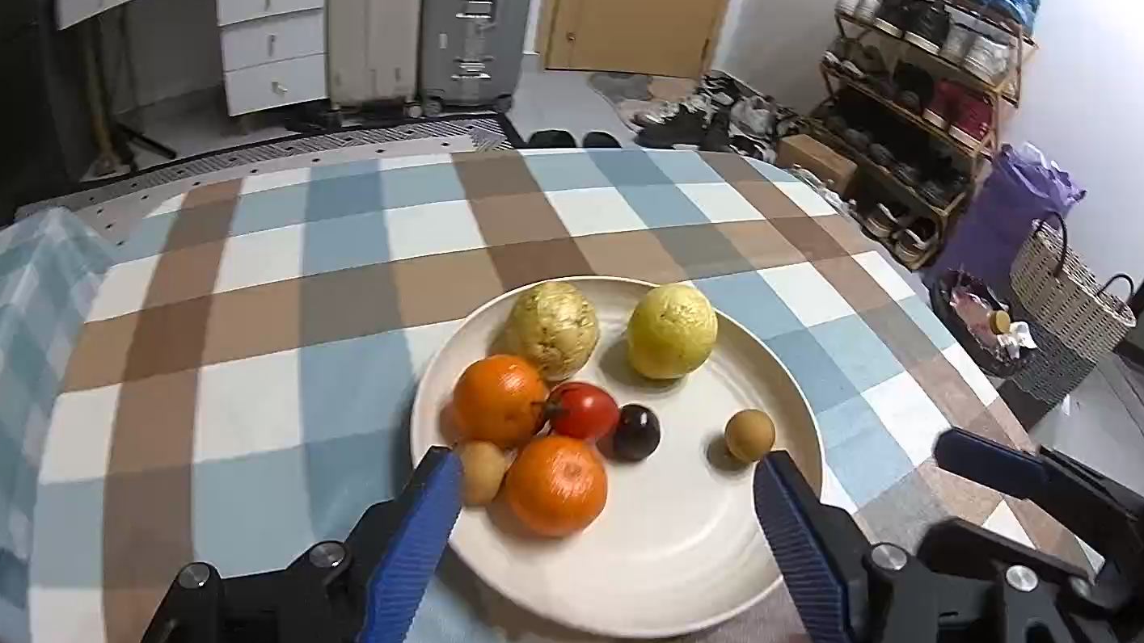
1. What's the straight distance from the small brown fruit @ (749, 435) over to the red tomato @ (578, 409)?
~8.8 centimetres
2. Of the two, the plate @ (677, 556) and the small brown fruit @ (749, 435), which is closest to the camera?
the plate
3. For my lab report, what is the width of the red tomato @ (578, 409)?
~3.2 centimetres
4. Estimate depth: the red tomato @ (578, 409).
~20.7 centimetres
